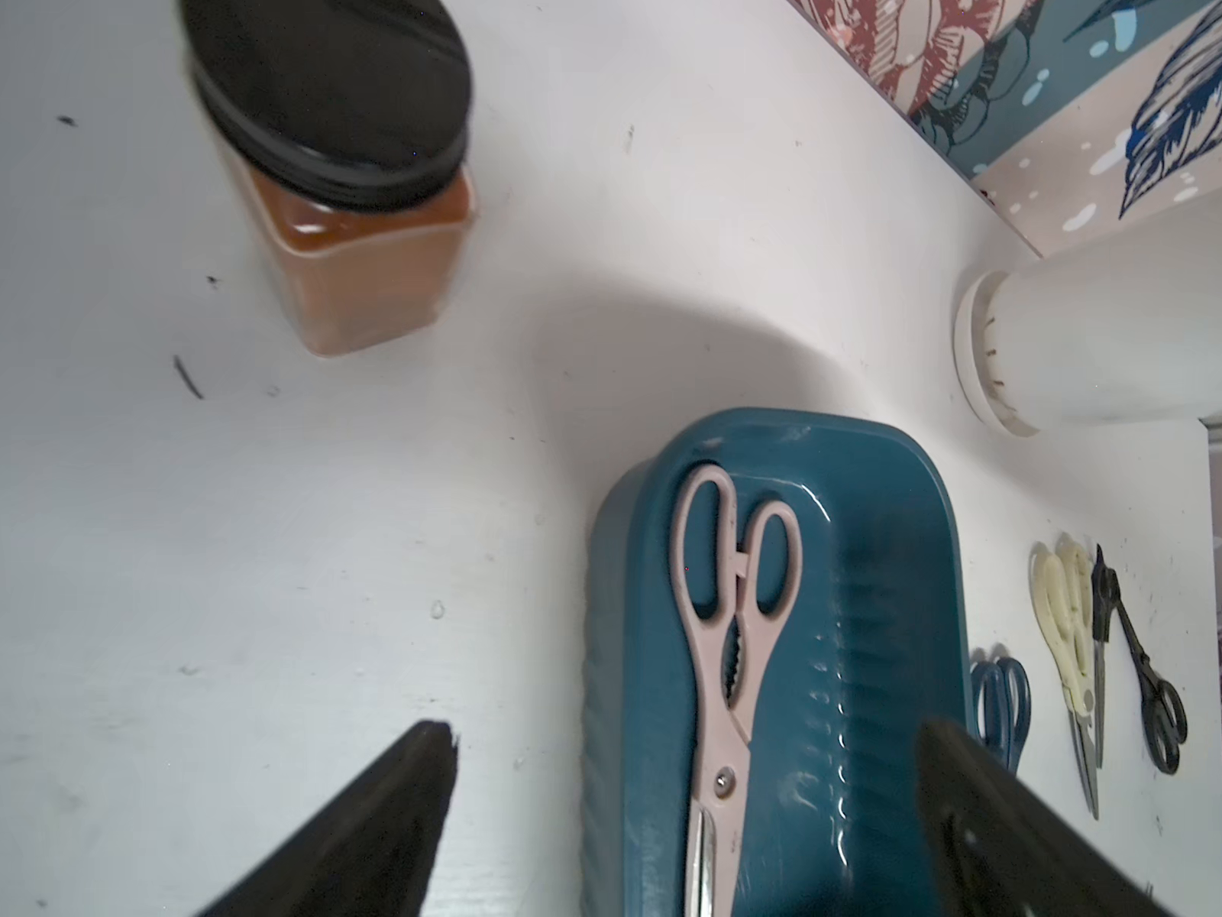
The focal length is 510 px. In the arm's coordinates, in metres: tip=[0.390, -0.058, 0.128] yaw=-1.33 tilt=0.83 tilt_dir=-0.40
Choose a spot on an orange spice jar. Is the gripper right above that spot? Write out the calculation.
Orange spice jar: at (331, 84)
Where the gripper would land: (516, 639)
Offset right in the image: about -0.065 m
Offset up in the image: about 0.105 m
Image right, in the arm's axes = (cos(yaw), sin(yaw)) = (cos(-1.33), sin(-1.33)) = (0.238, -0.971)
Image up, in the arm's axes = (-sin(yaw), cos(yaw)) = (0.971, 0.238)
Move = offset right * image right + offset up * image up = -0.065 * (0.238, -0.971) + 0.105 * (0.971, 0.238) = (0.086, 0.088) m
New position = tip + move = (0.390, -0.058) + (0.086, 0.088) = (0.476, 0.030) m
Distance to move = sqrt(0.086^2 + 0.088^2) = 0.123 m
Lined up (within 0.02 m)? 0.123 >= 0.02, so no
